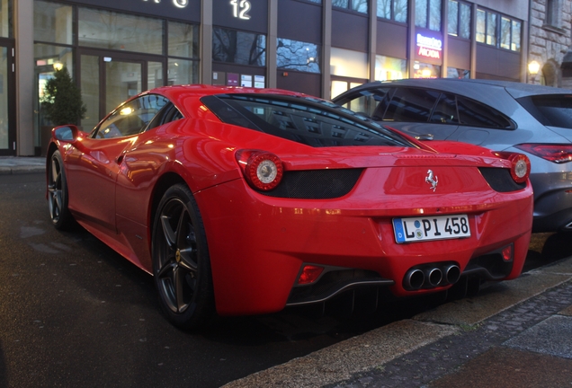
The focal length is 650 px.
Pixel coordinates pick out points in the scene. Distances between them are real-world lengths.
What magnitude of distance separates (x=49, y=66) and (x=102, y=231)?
40.4 ft

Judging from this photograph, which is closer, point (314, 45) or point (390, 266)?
point (390, 266)

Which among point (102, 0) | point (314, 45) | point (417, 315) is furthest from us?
point (314, 45)

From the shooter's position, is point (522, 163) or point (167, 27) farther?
point (167, 27)

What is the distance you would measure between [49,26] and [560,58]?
28.8m

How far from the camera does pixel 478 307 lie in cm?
360

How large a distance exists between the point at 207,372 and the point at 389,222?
3.45ft

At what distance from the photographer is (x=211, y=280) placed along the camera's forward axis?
3.01 m

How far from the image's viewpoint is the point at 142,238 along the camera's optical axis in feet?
12.2

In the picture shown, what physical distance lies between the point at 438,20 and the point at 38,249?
24.9 m

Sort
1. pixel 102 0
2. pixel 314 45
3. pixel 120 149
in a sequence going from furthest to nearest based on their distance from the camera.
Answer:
1. pixel 314 45
2. pixel 102 0
3. pixel 120 149

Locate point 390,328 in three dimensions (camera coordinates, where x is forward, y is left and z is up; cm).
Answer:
(324, -52, -67)

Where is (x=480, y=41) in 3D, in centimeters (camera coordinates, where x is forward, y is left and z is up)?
(2986, -894, 700)

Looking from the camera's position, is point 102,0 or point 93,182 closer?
point 93,182

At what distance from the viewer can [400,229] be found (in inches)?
118

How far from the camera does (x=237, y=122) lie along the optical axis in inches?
138

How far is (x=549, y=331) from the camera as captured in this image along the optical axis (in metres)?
3.12

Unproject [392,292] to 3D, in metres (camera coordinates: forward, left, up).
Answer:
(3.10, -0.51, -0.47)

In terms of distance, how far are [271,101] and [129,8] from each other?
14.1 metres

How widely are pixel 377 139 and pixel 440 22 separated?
2538 centimetres

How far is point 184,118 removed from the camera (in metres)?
3.74

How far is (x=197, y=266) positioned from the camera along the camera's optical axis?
3096 mm

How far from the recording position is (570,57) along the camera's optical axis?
3503 cm
